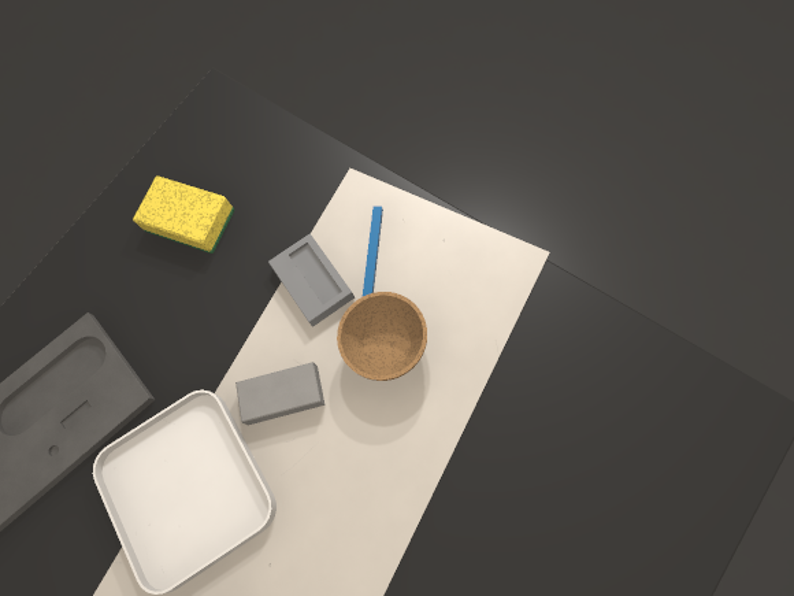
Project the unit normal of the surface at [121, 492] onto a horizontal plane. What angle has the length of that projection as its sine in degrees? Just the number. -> 0
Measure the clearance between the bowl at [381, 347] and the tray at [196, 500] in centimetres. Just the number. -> 12
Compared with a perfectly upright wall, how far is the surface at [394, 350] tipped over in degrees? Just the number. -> 90
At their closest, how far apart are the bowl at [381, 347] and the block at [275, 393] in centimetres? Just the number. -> 3
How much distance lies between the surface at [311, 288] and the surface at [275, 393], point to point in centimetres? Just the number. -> 11
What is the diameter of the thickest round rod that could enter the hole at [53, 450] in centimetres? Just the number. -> 1
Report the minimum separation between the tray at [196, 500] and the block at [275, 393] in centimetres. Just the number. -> 1
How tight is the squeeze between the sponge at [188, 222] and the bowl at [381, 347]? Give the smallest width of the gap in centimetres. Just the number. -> 18
